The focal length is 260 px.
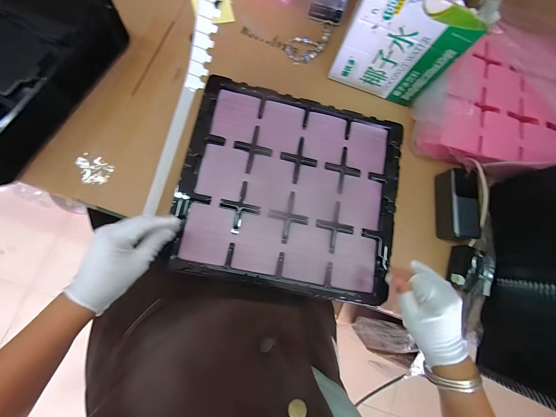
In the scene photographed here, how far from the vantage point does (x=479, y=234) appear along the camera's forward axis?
476 mm

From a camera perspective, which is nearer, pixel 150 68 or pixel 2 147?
pixel 2 147

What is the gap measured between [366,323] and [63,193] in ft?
2.530

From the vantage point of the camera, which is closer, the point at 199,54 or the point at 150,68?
the point at 199,54

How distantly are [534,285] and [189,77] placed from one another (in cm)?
74.8

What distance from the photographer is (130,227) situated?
0.329 m

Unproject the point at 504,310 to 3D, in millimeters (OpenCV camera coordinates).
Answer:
(507, 227, 589)

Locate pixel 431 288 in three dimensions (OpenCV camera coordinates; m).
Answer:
(0.199, 0.105, 0.342)

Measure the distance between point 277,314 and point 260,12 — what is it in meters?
0.577

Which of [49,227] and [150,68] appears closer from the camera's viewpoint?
[150,68]

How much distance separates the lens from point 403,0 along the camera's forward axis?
36.8 centimetres

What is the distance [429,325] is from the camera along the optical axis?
339 mm

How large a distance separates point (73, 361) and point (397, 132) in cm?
71.0

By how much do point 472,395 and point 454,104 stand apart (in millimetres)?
441

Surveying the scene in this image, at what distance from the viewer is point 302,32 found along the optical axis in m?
0.545

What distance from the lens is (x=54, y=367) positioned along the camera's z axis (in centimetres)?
31.5

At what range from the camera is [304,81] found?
558 millimetres

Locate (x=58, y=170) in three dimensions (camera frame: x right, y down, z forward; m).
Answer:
(-0.370, -0.065, 0.444)

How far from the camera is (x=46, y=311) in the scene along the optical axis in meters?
0.303

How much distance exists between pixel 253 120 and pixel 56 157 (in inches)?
13.39

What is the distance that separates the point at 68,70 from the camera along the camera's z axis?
418mm

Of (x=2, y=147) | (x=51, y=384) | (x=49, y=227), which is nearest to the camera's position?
(x=2, y=147)

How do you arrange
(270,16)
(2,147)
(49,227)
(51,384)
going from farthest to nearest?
(49,227) > (270,16) > (51,384) > (2,147)
